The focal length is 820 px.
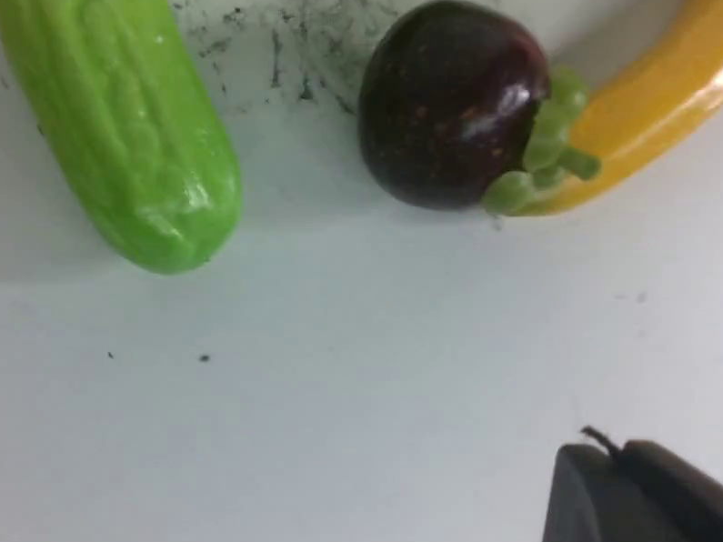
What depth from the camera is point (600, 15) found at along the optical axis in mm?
324

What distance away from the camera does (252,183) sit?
27.7 cm

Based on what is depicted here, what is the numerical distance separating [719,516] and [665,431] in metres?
0.241

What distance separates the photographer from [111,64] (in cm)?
20.9

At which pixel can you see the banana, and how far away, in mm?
(683, 69), 293 mm

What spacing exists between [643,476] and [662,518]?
1.0 cm

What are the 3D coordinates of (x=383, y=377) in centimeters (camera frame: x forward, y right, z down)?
(28.4, 0.7, 3.7)

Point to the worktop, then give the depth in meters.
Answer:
[246,396], 0.266 meters

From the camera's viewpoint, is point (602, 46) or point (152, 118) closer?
point (152, 118)

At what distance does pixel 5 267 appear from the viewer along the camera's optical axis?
24.5 centimetres

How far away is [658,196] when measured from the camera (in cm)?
33.6

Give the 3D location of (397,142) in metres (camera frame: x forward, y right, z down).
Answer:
(0.241, 0.010, -0.037)

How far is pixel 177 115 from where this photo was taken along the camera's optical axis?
0.214 m

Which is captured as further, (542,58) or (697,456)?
(697,456)

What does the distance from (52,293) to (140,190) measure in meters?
0.062

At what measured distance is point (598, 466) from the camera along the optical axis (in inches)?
4.18

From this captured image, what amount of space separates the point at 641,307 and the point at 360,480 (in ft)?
0.429

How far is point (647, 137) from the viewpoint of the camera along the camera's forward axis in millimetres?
286
